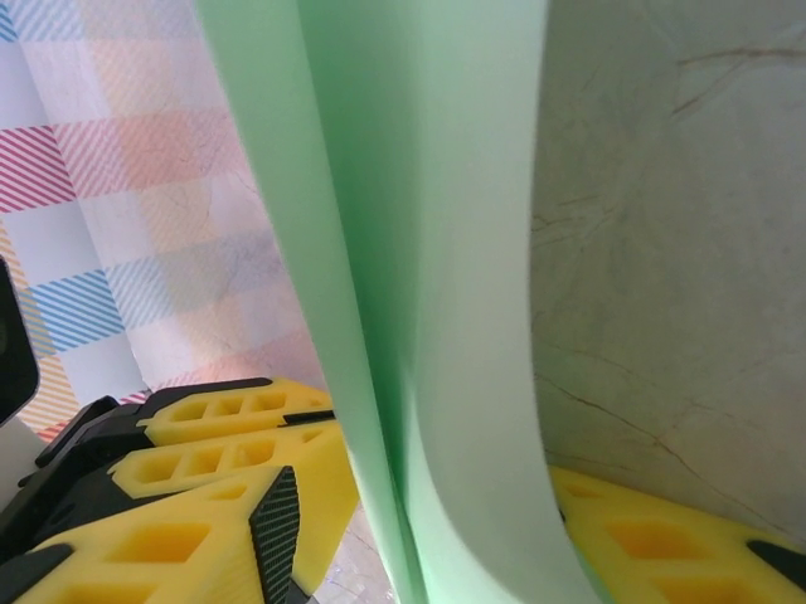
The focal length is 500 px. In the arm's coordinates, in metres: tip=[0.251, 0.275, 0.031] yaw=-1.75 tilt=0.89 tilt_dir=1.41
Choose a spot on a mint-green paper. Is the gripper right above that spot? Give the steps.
Mint-green paper: pixel (384, 112)
Where the gripper would land: (428, 475)
Error right in the image ~ -0.022 m
Error up in the image ~ 0.064 m
Image right, in the arm's axes = (cos(yaw), sin(yaw)) = (cos(-1.75), sin(-1.75)) = (-0.178, -0.984)
Image up, in the arm's axes = (-sin(yaw), cos(yaw)) = (0.984, -0.178)
Move = error right * image right + error up * image up = -0.022 * (-0.178, -0.984) + 0.064 * (0.984, -0.178) = (0.067, 0.010) m
Goal = tip + move = (0.251, 0.275) + (0.067, 0.010) = (0.318, 0.285) m
Length of the move = sqrt(0.067**2 + 0.010**2) = 0.068 m
Lined up (within 0.02 m)? 0.068 >= 0.02, so no
